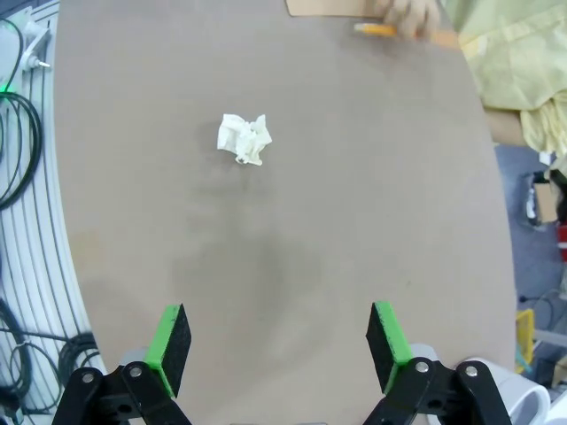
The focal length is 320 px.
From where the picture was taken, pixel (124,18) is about 32.2 cm away.
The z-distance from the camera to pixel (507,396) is 28.2 cm.
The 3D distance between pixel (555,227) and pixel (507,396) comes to 201.3 cm.
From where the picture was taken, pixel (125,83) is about 32.4 cm away.
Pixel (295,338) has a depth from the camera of 35.4 cm.
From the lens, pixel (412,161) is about 38.4 cm away.
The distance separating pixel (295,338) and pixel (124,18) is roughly 45.6 cm.
